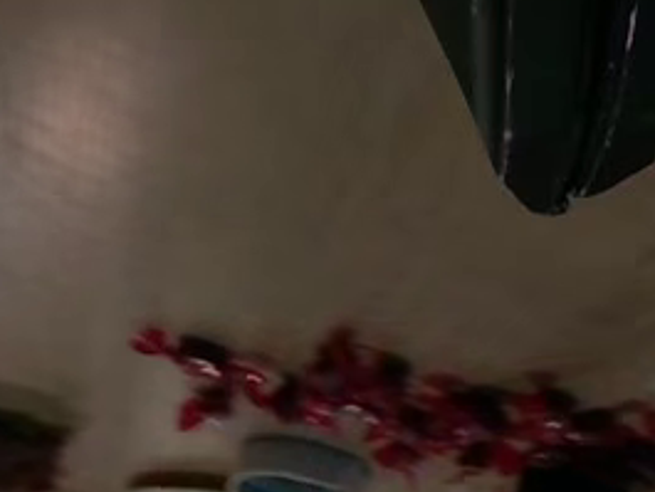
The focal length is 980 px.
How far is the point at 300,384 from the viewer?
17.82 inches

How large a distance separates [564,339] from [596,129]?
293 millimetres

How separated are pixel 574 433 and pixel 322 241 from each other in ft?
0.52

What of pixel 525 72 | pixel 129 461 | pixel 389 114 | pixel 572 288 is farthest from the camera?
pixel 129 461

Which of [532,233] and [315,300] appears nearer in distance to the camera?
[532,233]

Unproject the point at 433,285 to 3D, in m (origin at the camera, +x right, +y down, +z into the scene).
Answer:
(0.038, 0.014, 0.350)

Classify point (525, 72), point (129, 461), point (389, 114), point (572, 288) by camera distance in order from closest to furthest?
point (525, 72), point (389, 114), point (572, 288), point (129, 461)

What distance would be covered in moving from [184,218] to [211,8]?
4.29 inches

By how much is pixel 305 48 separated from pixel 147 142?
77 mm

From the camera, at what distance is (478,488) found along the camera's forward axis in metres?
0.52

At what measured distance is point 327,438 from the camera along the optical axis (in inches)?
19.89

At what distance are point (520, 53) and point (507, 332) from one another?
0.30 meters

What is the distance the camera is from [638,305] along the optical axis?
32.8 cm

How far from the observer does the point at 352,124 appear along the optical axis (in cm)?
27.9

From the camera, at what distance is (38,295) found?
0.43 meters

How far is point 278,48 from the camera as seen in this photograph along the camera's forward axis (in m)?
0.26

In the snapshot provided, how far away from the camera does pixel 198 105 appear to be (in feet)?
0.95

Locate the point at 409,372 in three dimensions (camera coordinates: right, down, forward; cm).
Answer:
(3.5, 5.4, 41.8)

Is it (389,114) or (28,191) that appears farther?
(28,191)

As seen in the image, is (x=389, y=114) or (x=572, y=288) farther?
(x=572, y=288)

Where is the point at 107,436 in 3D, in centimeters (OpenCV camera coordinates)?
(-12.6, 11.1, 58.3)

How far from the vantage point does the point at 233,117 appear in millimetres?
291

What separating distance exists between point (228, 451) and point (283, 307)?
0.20m
